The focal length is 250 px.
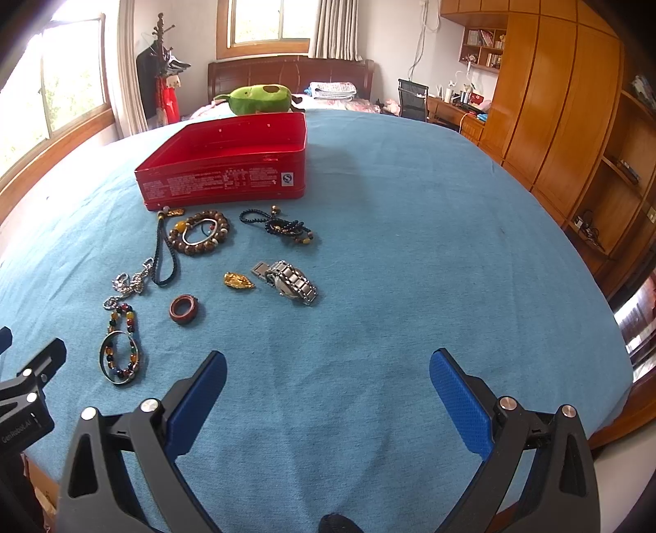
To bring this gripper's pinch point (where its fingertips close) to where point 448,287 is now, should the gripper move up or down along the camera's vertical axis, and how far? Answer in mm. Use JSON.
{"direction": "up", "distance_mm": 28}

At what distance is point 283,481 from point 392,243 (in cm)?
25.6

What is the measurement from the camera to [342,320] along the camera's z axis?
213 mm

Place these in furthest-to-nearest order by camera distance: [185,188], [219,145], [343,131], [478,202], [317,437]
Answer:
[343,131] → [219,145] → [478,202] → [185,188] → [317,437]

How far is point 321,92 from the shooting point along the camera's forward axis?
75.23 inches

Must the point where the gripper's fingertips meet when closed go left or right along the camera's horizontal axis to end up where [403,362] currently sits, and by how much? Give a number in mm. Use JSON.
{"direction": "right", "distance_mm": 61}

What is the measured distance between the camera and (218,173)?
0.277 metres

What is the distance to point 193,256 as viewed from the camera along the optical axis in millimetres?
246

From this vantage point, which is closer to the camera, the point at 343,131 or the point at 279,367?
the point at 279,367

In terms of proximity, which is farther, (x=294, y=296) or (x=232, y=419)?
(x=294, y=296)

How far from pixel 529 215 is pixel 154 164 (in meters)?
0.704

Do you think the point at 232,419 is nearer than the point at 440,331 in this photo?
Yes

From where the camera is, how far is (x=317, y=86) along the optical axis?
6.280 feet

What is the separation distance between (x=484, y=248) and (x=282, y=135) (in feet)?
1.383

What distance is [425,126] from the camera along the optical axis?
0.699 metres

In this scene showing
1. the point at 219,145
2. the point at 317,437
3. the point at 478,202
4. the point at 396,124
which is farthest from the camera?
the point at 396,124

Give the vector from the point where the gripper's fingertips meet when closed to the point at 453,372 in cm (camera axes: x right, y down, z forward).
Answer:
(4.8, 0.0, -4.3)

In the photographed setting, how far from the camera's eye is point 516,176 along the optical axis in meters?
1.366

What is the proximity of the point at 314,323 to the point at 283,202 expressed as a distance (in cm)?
17.9

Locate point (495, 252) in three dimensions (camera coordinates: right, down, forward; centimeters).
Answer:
(23.3, -3.7, 29.3)

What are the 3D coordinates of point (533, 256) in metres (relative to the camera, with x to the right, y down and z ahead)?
(0.327, -0.037, 0.302)

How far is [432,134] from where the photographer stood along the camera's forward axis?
24.72 inches

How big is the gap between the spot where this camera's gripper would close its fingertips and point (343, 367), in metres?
0.066

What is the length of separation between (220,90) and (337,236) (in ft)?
9.638

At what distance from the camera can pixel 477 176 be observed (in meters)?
0.462

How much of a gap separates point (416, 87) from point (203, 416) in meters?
2.459

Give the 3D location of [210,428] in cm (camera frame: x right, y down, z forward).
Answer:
(-8.4, 10.7, 14.4)
